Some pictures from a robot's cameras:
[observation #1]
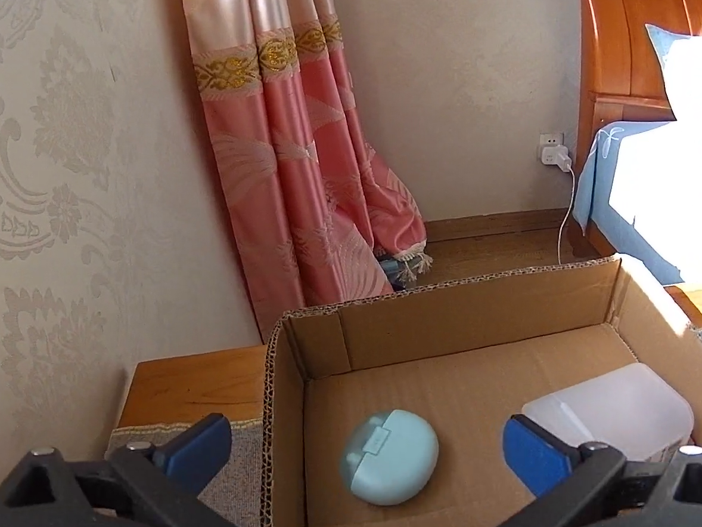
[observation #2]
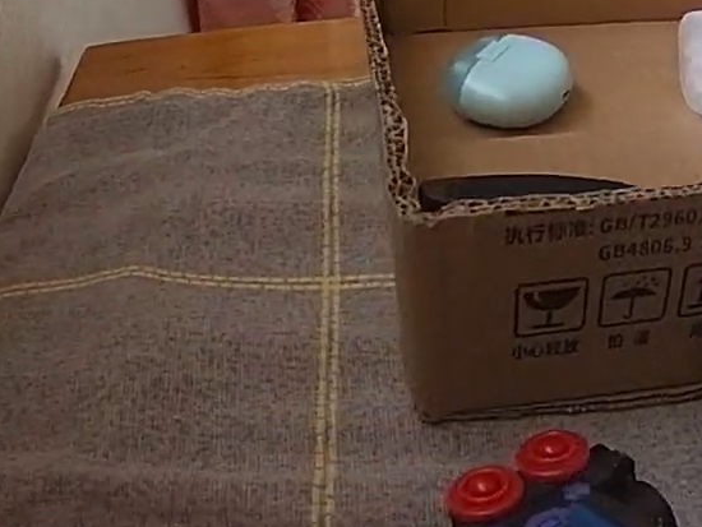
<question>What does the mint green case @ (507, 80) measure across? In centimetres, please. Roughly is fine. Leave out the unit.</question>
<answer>5</answer>
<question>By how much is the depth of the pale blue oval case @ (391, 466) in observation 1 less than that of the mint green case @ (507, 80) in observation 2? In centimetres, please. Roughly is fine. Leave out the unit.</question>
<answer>14</answer>
